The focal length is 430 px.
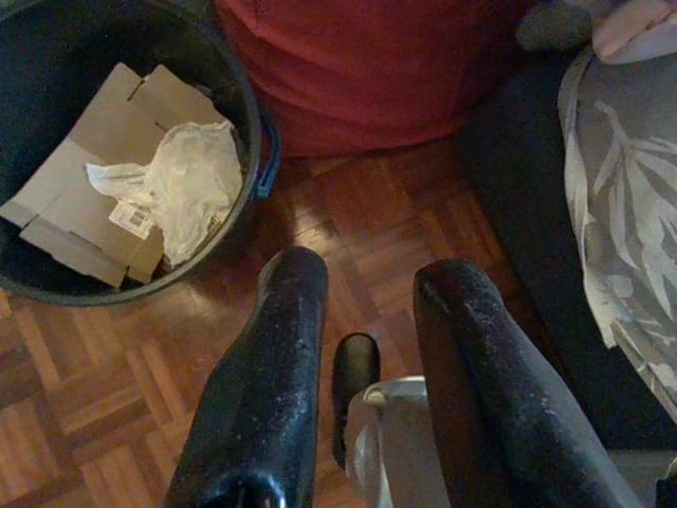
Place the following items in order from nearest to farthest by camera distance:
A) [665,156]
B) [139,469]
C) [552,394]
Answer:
[552,394] → [665,156] → [139,469]

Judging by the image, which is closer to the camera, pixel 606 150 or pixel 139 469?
pixel 606 150

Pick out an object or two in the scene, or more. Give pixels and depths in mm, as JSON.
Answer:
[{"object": "parquet floor", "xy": [350, 200], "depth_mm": 678}, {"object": "black bin", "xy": [252, 127], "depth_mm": 391}]

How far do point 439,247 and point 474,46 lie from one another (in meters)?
0.298

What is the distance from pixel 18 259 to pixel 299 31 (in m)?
0.350

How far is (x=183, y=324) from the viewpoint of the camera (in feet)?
2.126

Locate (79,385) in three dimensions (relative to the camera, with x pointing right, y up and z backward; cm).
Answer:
(-38.1, -19.5, -63.4)

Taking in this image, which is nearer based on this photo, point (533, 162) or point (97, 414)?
point (533, 162)

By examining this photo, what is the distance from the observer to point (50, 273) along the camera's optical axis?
0.434 metres

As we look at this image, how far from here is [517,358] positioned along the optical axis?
0.212 feet

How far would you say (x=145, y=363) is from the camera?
0.641 meters

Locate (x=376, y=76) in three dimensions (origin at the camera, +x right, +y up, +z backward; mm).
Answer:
(45, 202, -486)

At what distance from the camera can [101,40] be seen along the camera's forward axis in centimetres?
45.0

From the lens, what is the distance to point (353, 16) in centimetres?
39.4

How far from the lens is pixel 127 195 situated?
51.4cm

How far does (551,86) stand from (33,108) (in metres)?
0.557

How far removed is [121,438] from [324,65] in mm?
589

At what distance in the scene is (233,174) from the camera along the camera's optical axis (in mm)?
491
